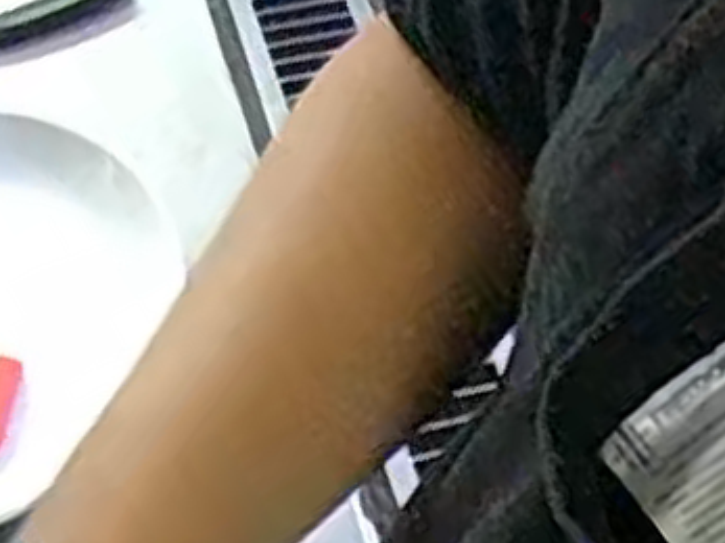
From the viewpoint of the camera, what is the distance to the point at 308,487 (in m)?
0.38

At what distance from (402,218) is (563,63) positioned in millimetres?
65

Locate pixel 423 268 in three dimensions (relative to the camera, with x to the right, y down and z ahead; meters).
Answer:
(0.016, -0.001, 0.386)

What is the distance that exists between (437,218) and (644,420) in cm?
15.3

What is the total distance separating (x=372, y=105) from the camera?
1.326 feet

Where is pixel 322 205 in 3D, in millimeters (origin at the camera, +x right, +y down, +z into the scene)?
(-11, -18, 389)

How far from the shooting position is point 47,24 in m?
0.77

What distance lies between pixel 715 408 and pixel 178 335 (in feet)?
0.54

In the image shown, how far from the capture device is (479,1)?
0.36 metres

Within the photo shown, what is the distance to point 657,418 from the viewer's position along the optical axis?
9.59 inches

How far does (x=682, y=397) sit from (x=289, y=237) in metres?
0.16

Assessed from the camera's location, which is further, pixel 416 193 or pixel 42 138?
pixel 42 138

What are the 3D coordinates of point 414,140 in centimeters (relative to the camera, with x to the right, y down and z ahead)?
(1.4, -3.6, 39.3)

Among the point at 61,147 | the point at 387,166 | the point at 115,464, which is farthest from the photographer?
the point at 61,147

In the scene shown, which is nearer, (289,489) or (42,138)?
(289,489)

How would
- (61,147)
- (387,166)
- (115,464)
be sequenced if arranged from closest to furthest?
(115,464)
(387,166)
(61,147)

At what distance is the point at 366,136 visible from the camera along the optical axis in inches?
15.67

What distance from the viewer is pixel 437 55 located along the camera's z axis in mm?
389

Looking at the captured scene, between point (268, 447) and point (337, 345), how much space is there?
0.03 metres

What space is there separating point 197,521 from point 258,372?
0.04 meters

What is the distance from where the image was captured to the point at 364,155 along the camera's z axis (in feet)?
1.29

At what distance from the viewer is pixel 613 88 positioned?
34.1 centimetres

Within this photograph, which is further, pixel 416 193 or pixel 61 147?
pixel 61 147
